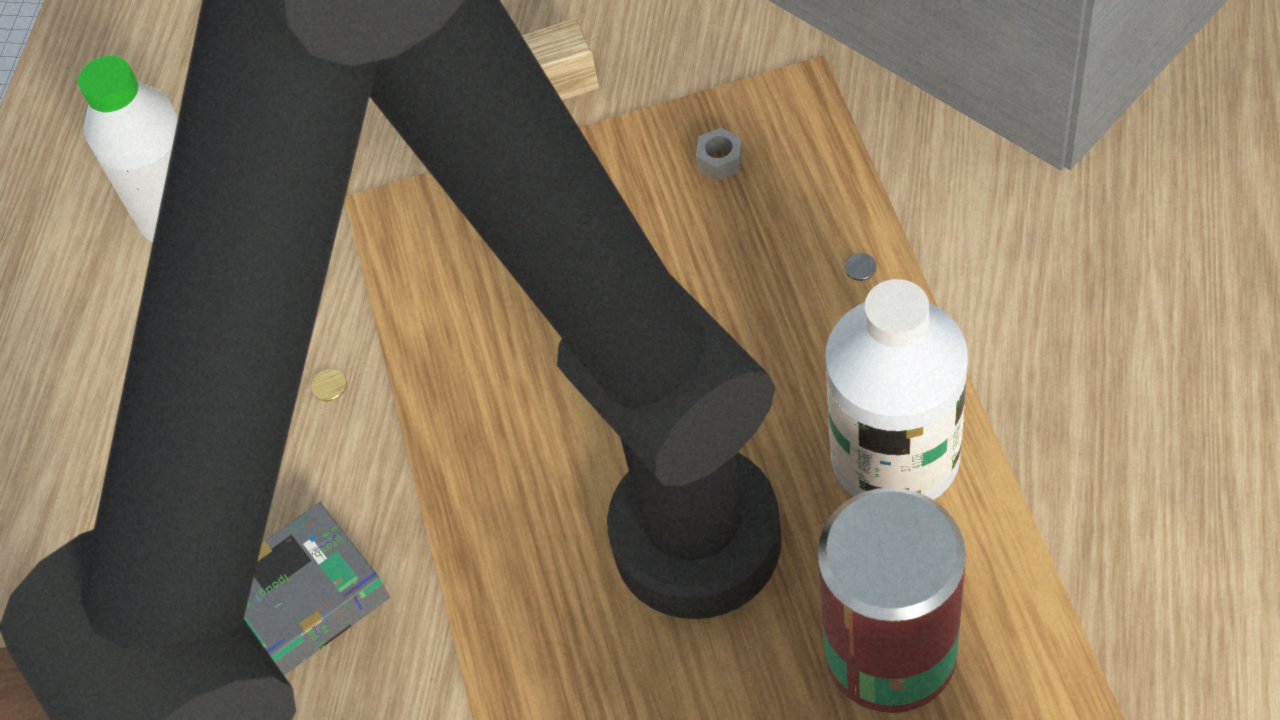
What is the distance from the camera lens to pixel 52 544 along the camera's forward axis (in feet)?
3.37

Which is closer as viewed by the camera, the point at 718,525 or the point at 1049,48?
the point at 718,525

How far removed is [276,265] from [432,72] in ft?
0.25

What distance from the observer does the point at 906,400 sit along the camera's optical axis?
889 millimetres

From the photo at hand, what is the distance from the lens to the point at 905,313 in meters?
0.87

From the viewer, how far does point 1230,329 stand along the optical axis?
1015 millimetres

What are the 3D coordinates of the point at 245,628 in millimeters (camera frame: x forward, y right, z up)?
(604, -128, -87)

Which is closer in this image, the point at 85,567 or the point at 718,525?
the point at 85,567

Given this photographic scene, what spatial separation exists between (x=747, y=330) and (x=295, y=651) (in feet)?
1.00

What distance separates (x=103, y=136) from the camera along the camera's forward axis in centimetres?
104.7

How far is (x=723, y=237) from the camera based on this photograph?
3.548 feet

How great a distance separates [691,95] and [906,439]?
319 millimetres

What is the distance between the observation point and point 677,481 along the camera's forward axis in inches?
32.55

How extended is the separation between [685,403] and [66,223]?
0.53 metres

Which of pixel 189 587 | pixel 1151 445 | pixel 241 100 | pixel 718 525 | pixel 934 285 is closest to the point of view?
pixel 241 100

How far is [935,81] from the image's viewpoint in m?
1.11

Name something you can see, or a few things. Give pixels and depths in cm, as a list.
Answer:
- coin [860, 266]: 105.8 cm

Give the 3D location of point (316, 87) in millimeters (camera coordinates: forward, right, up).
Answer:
(516, -90, 76)
